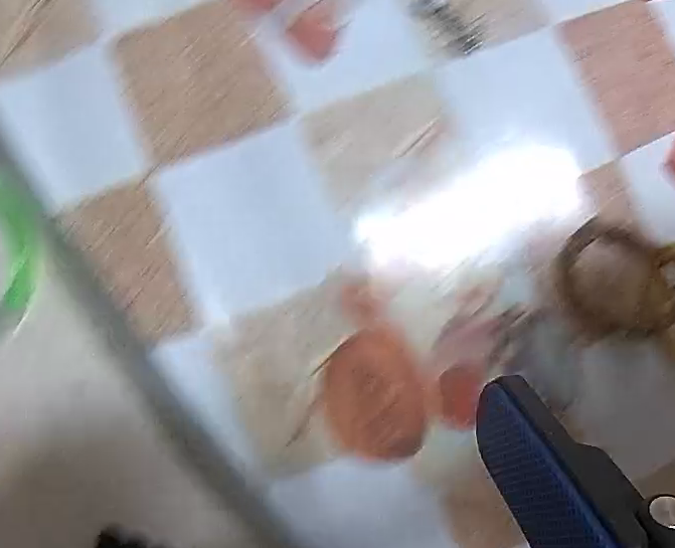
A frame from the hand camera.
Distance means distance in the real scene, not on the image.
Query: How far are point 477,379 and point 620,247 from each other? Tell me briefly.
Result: Estimated: 3.4 inches.
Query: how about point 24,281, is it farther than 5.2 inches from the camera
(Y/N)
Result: Y
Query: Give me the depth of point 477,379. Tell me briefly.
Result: Estimated at 9.6 inches.
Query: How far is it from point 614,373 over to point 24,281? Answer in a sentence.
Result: It comes to 9.7 inches.
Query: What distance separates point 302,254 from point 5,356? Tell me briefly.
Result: Somewhere around 5.0 inches.
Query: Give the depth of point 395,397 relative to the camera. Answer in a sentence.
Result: The camera is 9.5 inches from point 395,397.
